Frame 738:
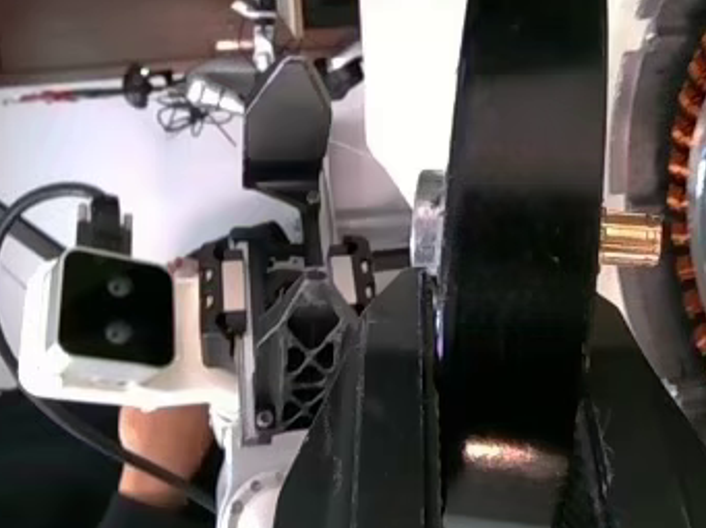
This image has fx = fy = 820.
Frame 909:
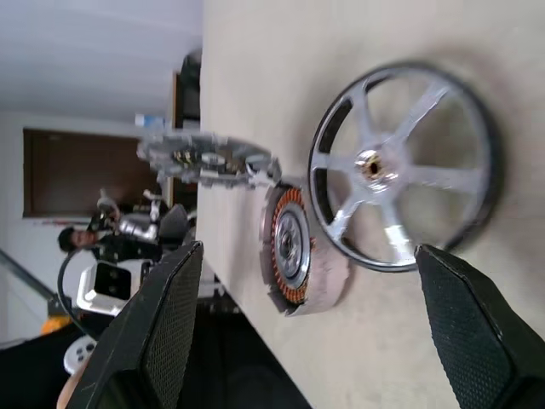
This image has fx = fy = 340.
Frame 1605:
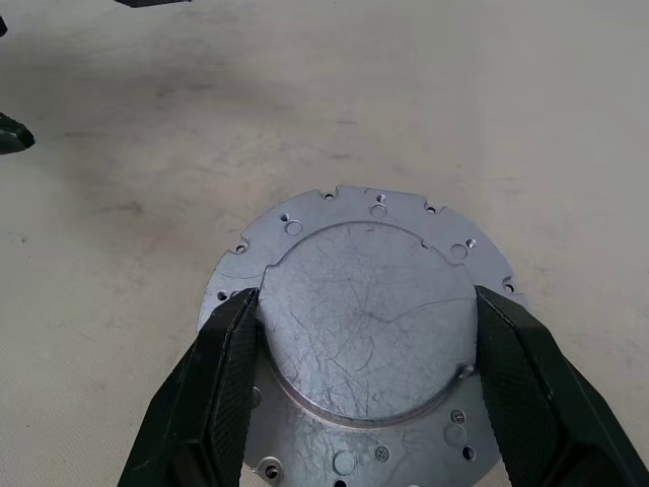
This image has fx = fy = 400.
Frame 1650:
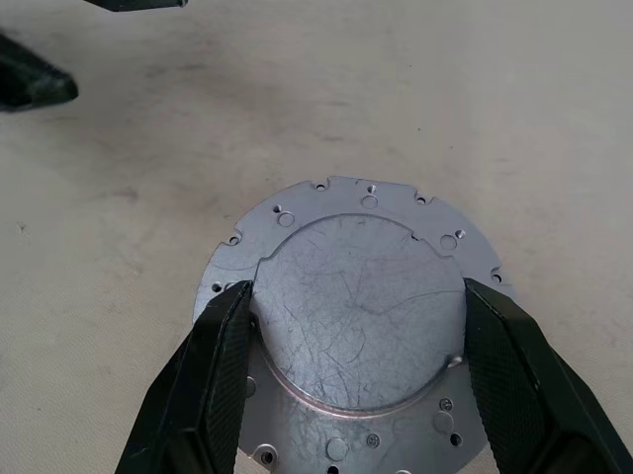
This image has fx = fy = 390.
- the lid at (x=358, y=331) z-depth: 94 millimeters
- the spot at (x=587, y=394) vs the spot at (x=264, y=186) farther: The spot at (x=264, y=186)
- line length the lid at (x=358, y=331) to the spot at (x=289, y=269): 24 millimeters
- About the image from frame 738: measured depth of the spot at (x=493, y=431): 73 millimeters
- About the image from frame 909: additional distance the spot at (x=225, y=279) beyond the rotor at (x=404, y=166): 389 millimeters
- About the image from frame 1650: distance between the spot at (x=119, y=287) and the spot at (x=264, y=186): 66 millimeters
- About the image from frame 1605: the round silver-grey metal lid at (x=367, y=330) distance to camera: 93 millimeters
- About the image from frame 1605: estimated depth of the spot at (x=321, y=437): 85 millimeters
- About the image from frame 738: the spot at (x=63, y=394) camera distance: 274 millimeters
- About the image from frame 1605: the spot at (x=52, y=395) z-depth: 126 millimeters
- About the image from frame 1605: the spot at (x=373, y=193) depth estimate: 113 millimeters
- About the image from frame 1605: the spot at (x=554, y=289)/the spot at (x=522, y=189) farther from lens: The spot at (x=522, y=189)
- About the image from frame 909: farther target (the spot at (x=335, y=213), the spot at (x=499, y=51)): The spot at (x=335, y=213)
